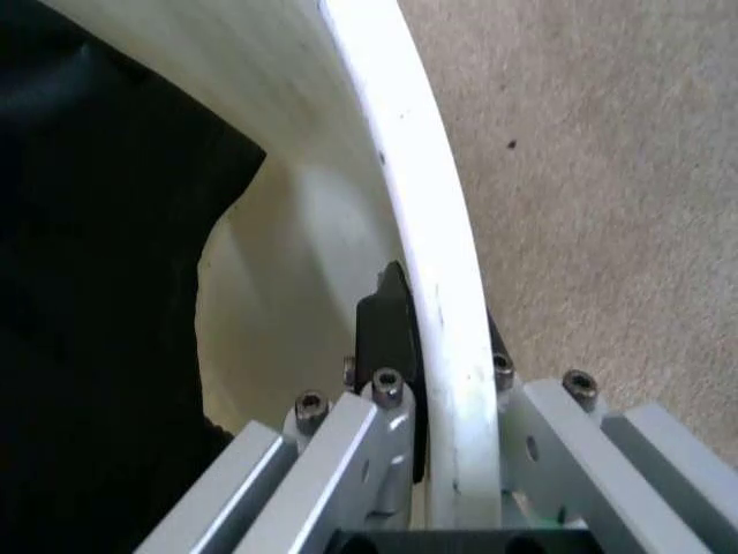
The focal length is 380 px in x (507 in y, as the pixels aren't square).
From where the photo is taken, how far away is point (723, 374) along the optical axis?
0.301 meters

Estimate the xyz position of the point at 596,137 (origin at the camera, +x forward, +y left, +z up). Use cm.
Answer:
(33.1, -20.7, 9.5)

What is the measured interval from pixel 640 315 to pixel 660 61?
16.9 centimetres

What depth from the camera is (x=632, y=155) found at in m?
0.324

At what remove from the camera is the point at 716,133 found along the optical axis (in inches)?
12.34

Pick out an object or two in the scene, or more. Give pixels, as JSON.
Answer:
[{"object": "garbage bag", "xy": [92, 290]}]

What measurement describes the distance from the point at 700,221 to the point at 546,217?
12.3 cm

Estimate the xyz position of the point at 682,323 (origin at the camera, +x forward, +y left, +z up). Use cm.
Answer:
(30.9, -26.5, -2.8)

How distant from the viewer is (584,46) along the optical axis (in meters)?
0.338

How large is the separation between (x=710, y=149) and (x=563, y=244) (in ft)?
0.436

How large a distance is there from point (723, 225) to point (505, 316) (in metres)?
0.185

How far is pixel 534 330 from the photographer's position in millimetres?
329

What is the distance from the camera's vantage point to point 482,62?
35.4 centimetres

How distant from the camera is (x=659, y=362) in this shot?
12.21 inches

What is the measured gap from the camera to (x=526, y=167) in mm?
340
